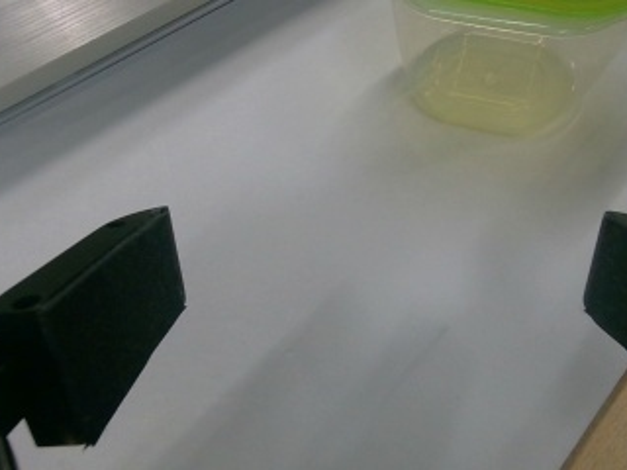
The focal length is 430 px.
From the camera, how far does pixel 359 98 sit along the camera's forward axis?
7.41 inches

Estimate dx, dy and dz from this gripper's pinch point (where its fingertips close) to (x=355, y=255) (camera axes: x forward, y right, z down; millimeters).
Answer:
(36, -6, 5)

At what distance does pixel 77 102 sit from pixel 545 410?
228mm

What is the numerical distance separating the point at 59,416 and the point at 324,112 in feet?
0.493

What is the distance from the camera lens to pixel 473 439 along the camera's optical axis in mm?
111

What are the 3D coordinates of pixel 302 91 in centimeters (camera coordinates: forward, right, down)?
(19.6, -0.5, -6.6)

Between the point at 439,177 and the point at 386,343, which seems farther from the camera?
the point at 439,177

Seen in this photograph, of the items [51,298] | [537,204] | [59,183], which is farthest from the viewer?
[59,183]

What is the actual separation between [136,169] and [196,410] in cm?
10.3

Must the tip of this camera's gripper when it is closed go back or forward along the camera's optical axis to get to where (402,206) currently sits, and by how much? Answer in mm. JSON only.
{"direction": "forward", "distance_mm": 45}

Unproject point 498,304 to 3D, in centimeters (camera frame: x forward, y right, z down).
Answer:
(13.0, 5.9, 2.2)

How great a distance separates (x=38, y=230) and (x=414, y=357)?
0.147 m

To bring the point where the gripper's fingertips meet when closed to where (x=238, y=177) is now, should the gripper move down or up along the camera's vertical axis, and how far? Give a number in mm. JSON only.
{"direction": "up", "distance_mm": 25}

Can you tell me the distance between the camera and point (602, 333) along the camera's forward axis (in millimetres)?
121

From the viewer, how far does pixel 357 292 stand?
5.46 inches

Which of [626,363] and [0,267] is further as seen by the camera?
[0,267]

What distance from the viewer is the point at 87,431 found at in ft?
0.225

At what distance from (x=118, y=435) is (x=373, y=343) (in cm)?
7.7

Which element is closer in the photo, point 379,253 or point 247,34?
point 379,253

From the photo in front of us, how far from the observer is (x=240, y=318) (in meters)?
0.140

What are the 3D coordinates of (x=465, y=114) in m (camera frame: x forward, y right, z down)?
(0.175, 0.064, -0.051)

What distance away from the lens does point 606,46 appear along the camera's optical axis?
0.616 feet

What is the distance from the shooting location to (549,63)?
186mm

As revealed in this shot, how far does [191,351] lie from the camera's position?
13.6cm

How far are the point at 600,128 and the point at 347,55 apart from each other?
117 mm

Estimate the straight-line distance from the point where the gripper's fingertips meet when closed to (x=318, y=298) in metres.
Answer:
0.040

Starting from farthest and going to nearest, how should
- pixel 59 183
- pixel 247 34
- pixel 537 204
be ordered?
pixel 247 34, pixel 59 183, pixel 537 204
